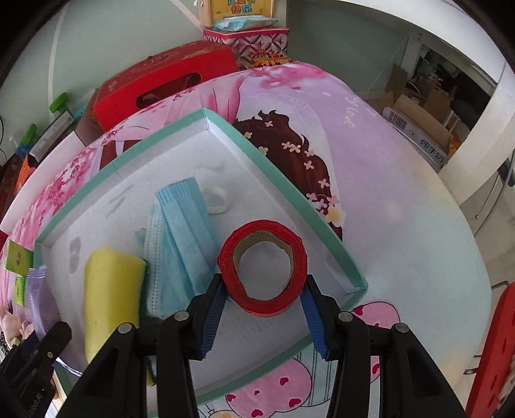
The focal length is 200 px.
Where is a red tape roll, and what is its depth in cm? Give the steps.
Position in the image: (253, 232)
Opposite edges: (235, 301), (292, 231)
Apparent size = sqrt((292 - 235)**2 + (301 - 231)**2) = 90 px
Physical size ~ 5.3 cm
Depth = focal length * physical size / apparent size = 200 * 5.3 / 90 = 11.8 cm
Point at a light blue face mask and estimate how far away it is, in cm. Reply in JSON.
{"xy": [181, 249], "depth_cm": 11.6}
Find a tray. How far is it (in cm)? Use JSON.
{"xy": [201, 147], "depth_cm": 19.7}
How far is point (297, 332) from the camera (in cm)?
12.1
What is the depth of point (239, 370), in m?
0.111
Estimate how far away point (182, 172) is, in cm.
18.3
